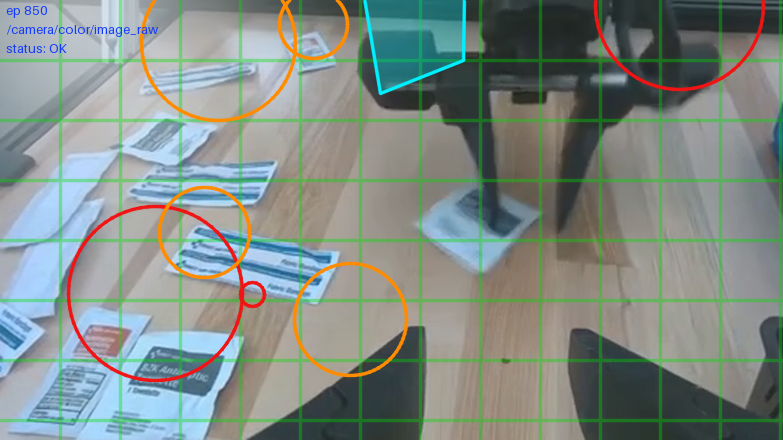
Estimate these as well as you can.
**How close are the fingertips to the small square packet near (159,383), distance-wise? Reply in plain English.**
It's 0.179 m.

